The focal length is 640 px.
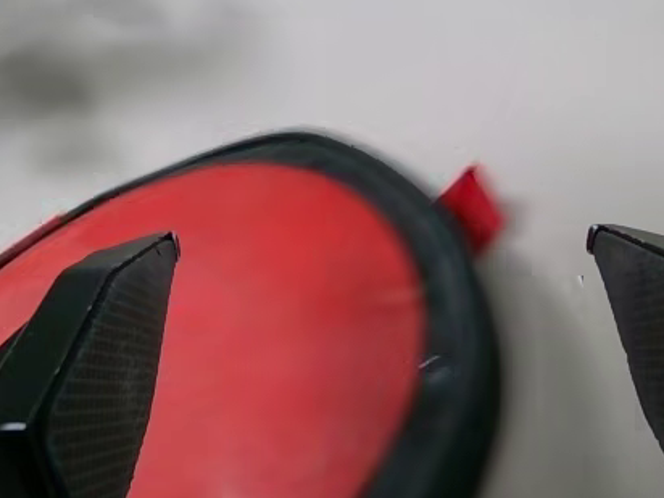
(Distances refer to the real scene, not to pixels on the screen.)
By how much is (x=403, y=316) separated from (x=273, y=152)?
88 mm

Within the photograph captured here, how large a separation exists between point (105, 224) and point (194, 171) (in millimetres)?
36

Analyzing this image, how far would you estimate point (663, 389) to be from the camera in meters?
0.085

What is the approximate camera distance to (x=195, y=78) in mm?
314

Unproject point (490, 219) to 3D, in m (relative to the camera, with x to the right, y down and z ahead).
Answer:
(0.049, -0.009, 0.197)

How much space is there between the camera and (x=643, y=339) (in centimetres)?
9.0

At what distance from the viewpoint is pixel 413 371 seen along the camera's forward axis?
15.2 centimetres

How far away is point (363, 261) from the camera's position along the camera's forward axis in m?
0.176

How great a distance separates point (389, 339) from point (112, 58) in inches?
10.47

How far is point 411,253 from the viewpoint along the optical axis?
17.2cm

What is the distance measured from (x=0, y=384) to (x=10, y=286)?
0.171 meters

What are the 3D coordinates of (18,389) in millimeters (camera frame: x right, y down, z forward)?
(-30, 13, 61)

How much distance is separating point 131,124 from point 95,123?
22 millimetres

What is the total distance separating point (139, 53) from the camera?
343mm

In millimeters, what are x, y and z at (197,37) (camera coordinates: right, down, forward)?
(-75, -117, 341)

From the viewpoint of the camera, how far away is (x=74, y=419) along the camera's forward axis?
0.065 metres

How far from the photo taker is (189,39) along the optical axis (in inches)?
13.45

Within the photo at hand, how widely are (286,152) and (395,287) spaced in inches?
3.01
